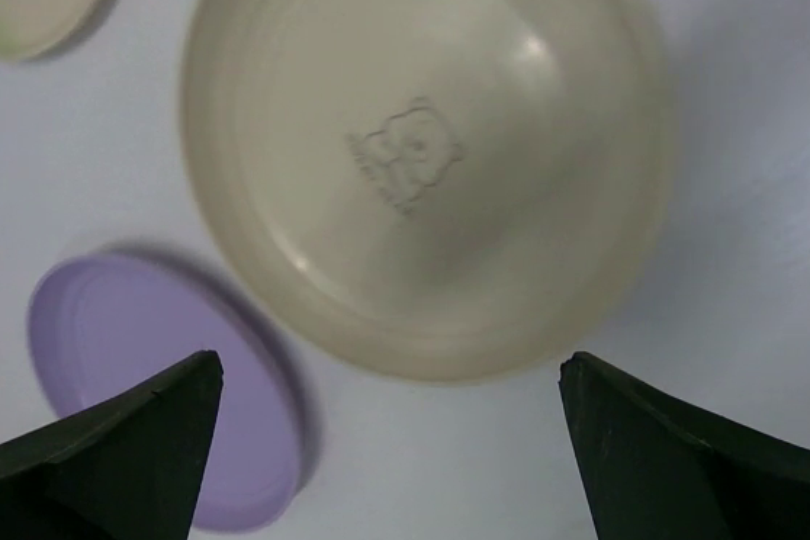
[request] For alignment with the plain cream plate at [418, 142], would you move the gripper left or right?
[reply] right
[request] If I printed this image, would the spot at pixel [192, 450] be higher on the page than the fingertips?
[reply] no
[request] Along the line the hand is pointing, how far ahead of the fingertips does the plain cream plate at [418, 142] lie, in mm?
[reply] 113 mm
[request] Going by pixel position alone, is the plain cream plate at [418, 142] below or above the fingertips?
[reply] above
